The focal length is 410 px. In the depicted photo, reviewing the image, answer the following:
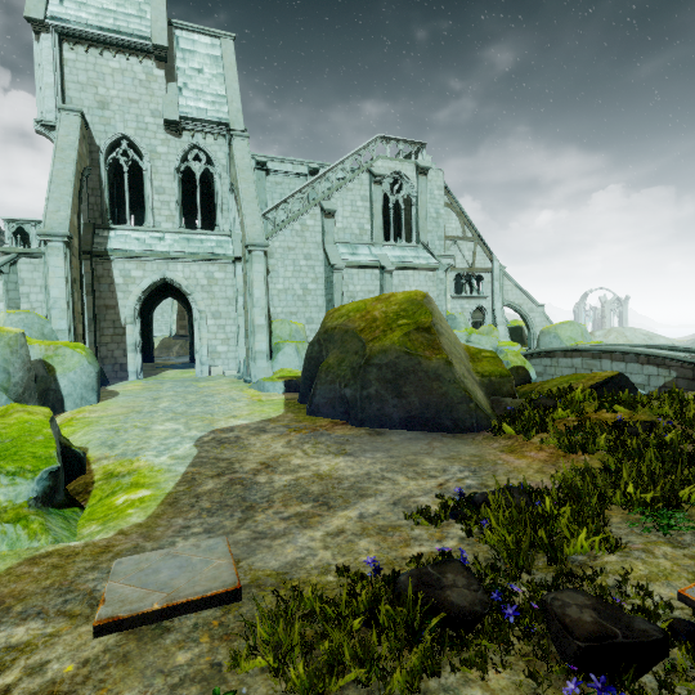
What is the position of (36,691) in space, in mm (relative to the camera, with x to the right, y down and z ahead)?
(-1857, 2056, 2517)

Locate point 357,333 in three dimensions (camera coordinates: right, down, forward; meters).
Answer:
(0.26, -0.37, 11.02)

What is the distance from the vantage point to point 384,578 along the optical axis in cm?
342

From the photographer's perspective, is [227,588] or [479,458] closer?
[227,588]

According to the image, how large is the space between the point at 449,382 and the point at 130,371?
1571 centimetres

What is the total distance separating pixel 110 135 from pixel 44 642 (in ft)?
71.8

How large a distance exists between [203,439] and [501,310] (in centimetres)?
2889

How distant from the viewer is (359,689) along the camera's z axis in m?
2.47

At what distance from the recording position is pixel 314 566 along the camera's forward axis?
3861 millimetres

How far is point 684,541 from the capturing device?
3.64 metres

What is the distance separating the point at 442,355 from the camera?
9.76 m

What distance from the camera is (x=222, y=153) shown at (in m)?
20.9

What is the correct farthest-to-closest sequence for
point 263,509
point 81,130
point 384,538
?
point 81,130
point 263,509
point 384,538

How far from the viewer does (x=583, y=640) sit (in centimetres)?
249

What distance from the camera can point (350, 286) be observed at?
77.2 feet

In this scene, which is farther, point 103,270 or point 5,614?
point 103,270

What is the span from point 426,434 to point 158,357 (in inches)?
1349

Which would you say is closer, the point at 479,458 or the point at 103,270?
the point at 479,458

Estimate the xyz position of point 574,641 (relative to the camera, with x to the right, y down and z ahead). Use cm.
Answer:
(136, 176, 249)

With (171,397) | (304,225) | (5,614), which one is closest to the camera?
(5,614)

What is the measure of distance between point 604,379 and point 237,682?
1145 centimetres

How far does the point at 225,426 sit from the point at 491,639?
8104 millimetres

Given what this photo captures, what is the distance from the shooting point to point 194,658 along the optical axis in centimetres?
274
